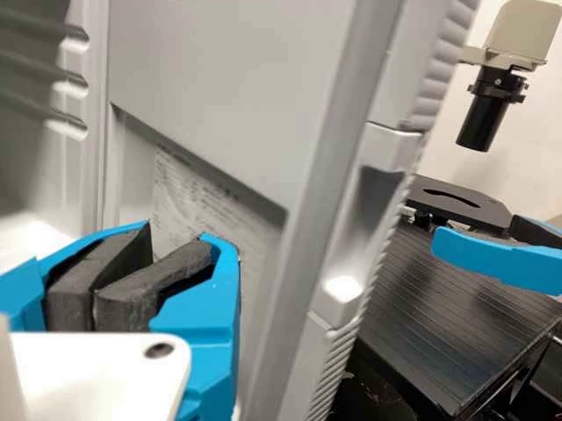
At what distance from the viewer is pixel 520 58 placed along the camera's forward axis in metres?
0.479

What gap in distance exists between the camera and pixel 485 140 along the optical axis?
1.754ft

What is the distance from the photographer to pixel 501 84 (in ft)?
1.641

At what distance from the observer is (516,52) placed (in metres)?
0.478
